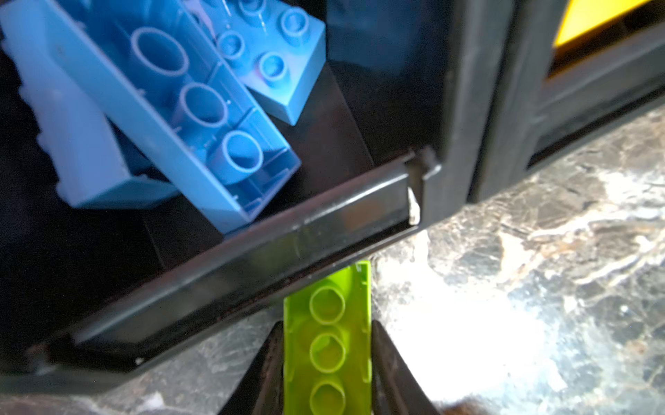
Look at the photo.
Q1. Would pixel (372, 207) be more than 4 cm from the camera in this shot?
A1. yes

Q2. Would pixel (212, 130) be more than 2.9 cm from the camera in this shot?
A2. yes

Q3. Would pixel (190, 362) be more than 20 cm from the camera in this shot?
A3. no

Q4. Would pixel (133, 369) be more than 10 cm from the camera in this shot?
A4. no

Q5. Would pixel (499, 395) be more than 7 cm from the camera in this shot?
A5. yes

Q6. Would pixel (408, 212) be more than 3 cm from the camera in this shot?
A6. yes

